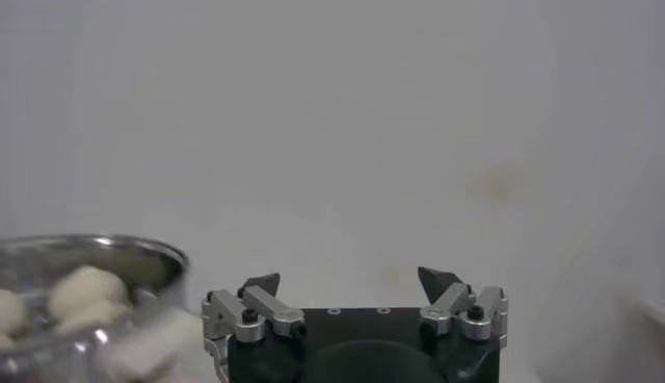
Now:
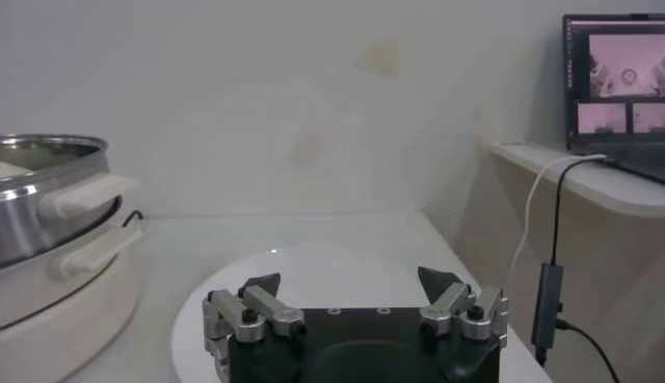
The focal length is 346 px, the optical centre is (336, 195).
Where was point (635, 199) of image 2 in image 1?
out of view
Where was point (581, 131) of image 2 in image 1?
out of view
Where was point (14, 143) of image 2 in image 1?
[109, 244]
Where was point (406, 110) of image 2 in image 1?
[527, 242]
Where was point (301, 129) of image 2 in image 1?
[397, 248]
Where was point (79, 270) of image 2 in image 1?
out of view
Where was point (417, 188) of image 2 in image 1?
[534, 339]
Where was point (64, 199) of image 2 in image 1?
[120, 352]
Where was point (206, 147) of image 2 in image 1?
[290, 253]
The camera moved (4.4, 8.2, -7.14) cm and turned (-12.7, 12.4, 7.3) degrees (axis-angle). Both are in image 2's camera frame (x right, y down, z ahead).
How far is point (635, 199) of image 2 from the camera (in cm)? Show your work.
Same point in image 1: out of view, so can't triangulate
Depth ≈ 41.7 cm
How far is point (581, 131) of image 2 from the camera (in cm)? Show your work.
Same point in image 1: out of view, so can't triangulate
Depth ≈ 64.4 cm
